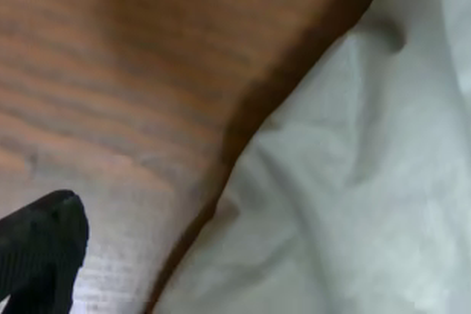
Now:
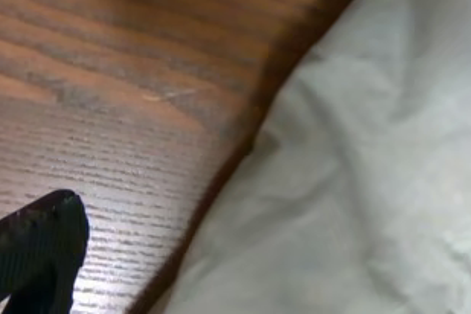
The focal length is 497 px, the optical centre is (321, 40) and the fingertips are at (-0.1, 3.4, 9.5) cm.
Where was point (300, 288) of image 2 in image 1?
out of view
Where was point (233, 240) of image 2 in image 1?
[193, 309]
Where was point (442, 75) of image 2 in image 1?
[394, 142]
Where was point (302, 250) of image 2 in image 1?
out of view
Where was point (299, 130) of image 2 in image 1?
[258, 196]
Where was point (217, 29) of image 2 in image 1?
[188, 93]
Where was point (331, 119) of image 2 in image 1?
[290, 184]
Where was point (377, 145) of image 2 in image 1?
[335, 208]
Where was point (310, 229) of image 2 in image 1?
[271, 294]
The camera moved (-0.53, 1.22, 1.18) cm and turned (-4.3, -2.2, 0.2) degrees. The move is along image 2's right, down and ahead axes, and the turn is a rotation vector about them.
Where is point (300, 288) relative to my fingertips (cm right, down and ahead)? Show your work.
Same point in image 1: out of view, so can't triangulate
Depth ≈ 21.6 cm
Right of the camera = (x − centre x) × depth ÷ focal length = (300 − 321) × 21.6 ÷ 497 = -0.9 cm
Down from the camera = (y − centre y) × depth ÷ focal length = (288 − 40) × 21.6 ÷ 497 = 10.8 cm
Offset = (right, down, depth) − fingertips = (-0.9, 10.8, 21.6) − (-0.1, 3.4, 9.5) = (-0.8, 7.4, 12.1) cm
Between the fingers? no
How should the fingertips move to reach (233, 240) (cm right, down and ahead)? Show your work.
Same point in image 1: (193, 309)
Lens distortion: small, but there's too little parallax to triangulate reliably
Depth ≈ 20.9 cm
Right of the camera = (x − centre x) × depth ÷ focal length = (233 − 321) × 20.9 ÷ 497 = -3.7 cm
Down from the camera = (y − centre y) × depth ÷ focal length = (240 − 40) × 20.9 ÷ 497 = 8.4 cm
Offset = (right, down, depth) − fingertips = (-3.7, 8.4, 20.9) − (-0.1, 3.4, 9.5) = (-3.6, 5.0, 11.4) cm
Between the fingers? no
